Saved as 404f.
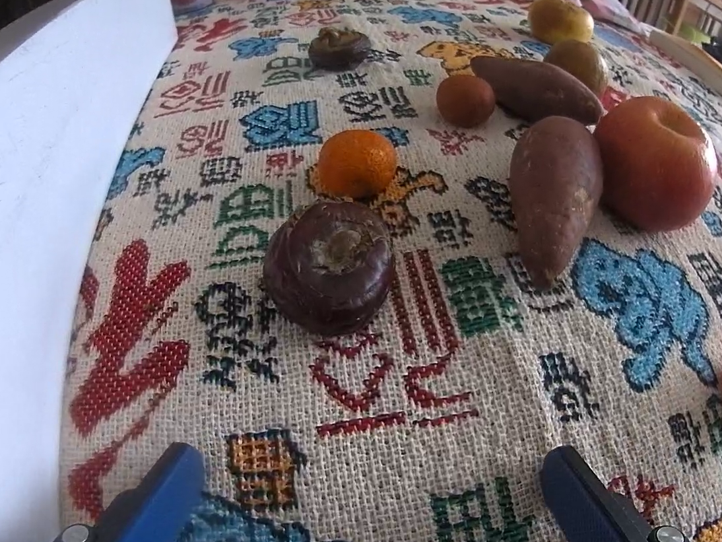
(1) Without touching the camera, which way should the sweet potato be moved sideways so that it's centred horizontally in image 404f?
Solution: left
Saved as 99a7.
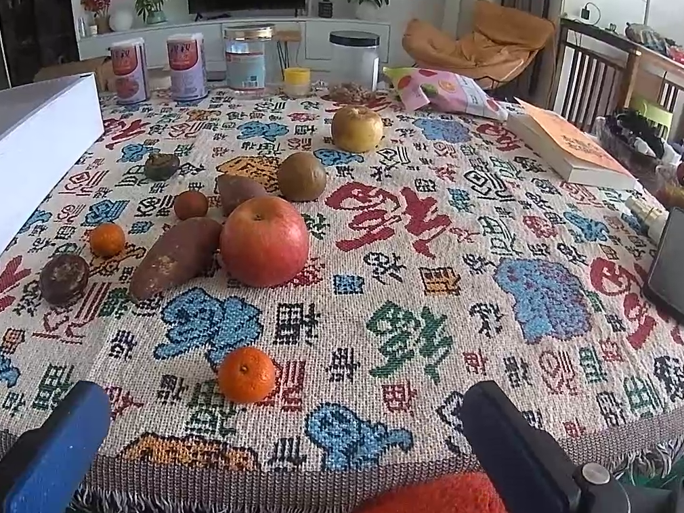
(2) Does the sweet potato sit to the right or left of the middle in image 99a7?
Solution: left
